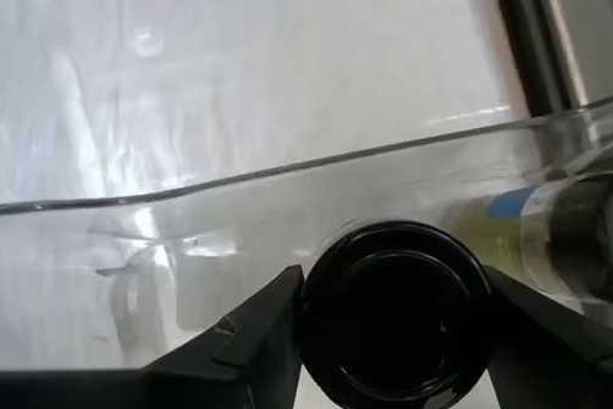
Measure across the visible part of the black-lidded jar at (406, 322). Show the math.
Physical size ≈ 4.3 cm
Edge pixels: (298, 322), (489, 322)
Apparent size = 489 − 298 = 191 px
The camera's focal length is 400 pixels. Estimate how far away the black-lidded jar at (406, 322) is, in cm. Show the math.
Depth = focal length × physical size / apparent size = 400 × 4.3 / 191 = 9.0 cm
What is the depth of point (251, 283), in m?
0.201
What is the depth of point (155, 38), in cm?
19.7
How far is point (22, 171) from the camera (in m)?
0.182
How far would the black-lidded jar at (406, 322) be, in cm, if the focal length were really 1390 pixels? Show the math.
Depth = focal length × physical size / apparent size = 1390 × 4.3 / 191 = 31.3 cm
